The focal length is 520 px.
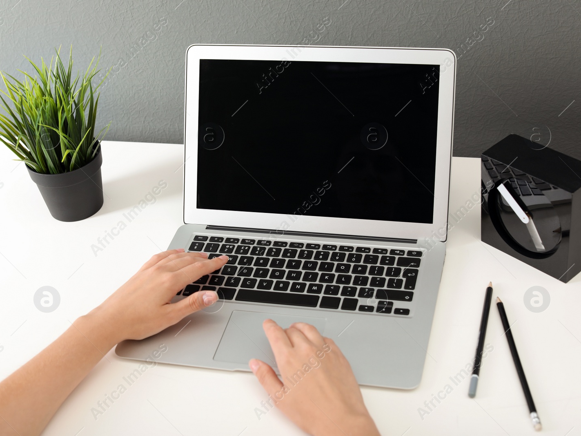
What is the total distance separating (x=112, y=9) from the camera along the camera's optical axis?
42.6 inches

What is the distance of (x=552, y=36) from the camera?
96 centimetres

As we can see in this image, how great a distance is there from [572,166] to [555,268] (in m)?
0.15

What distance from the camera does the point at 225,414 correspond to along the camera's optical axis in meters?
0.59

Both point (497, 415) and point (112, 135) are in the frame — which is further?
point (112, 135)

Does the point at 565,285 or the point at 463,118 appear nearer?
the point at 565,285

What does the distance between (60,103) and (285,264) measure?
0.47m

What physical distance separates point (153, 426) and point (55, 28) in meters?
0.92

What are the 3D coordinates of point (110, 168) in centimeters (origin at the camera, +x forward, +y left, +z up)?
(111, 39, 11)

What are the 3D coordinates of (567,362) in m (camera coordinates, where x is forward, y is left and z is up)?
(0.62, -0.33, -0.17)

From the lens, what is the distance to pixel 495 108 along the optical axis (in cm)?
105

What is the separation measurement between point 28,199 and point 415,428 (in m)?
0.83

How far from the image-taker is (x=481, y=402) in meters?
0.58

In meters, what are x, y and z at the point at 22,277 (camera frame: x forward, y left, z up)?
(0.82, 0.42, -0.09)

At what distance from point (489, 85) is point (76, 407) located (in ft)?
2.99

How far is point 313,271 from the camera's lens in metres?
0.77

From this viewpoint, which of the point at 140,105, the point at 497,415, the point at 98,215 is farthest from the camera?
the point at 140,105

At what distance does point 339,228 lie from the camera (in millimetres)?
845

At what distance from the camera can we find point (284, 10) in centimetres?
102

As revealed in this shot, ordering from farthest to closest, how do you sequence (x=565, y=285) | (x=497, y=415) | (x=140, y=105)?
(x=140, y=105) → (x=565, y=285) → (x=497, y=415)

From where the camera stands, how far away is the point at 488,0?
3.08 feet

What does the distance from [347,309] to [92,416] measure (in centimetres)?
34

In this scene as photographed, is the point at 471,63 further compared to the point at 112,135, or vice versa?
the point at 112,135
